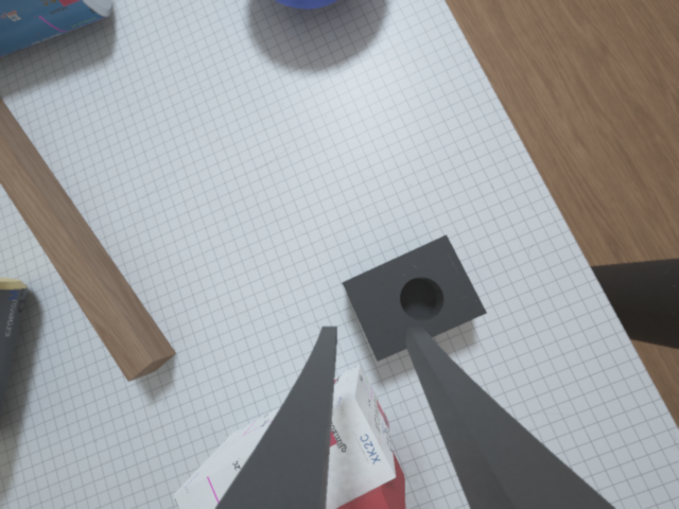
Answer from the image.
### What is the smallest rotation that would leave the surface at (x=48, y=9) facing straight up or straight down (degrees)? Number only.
79

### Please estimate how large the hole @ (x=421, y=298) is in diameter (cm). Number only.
2.6

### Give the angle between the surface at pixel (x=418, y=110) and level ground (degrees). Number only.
0

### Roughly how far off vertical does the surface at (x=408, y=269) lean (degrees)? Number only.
90

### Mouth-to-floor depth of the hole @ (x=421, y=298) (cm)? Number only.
2.1

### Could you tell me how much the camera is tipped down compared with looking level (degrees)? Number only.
81

